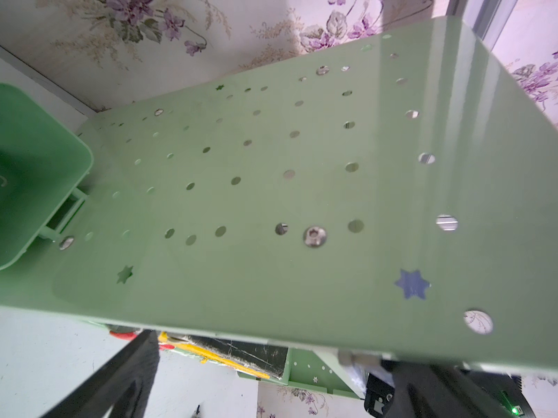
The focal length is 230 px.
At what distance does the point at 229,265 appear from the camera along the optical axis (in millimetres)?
97

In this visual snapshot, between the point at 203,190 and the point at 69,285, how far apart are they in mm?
81

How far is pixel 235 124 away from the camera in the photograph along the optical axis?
0.159 meters

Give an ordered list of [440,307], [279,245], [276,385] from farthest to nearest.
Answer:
[276,385]
[279,245]
[440,307]

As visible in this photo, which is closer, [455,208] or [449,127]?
[455,208]

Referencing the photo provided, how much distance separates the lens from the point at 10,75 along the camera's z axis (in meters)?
0.204

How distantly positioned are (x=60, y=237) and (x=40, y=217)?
1.6 cm

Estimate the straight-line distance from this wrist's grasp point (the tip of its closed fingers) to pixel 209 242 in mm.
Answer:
47

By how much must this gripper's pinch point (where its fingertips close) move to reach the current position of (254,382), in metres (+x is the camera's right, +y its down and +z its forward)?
(-0.062, 0.378, 0.528)

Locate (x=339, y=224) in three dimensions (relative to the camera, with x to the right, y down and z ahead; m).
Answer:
(0.024, 0.006, 0.093)

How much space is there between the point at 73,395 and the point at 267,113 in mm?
149

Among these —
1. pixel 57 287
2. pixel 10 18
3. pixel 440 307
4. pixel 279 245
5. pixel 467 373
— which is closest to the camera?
pixel 440 307

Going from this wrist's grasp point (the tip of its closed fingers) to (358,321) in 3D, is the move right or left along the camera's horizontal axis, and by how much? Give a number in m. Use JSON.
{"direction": "right", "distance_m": 0.027}

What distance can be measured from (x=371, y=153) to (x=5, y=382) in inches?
12.85

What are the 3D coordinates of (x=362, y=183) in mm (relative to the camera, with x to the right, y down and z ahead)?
(36, -10, 101)

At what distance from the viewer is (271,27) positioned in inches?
9.26

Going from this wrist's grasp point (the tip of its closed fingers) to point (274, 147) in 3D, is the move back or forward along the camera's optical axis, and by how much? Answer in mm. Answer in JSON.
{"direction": "forward", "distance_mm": 37}

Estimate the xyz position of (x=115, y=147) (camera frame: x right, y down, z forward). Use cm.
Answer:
(-14.0, -4.9, 19.7)

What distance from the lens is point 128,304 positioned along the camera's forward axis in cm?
10.1

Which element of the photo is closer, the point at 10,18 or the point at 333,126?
the point at 333,126

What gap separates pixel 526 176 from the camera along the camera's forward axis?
83 millimetres

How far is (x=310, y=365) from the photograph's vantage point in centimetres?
50.5

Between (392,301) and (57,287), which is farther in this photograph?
(57,287)

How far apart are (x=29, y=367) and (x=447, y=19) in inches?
16.66

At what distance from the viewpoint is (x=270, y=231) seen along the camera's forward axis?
101 millimetres

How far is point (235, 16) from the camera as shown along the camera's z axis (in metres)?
0.224

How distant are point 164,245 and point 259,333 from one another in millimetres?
65
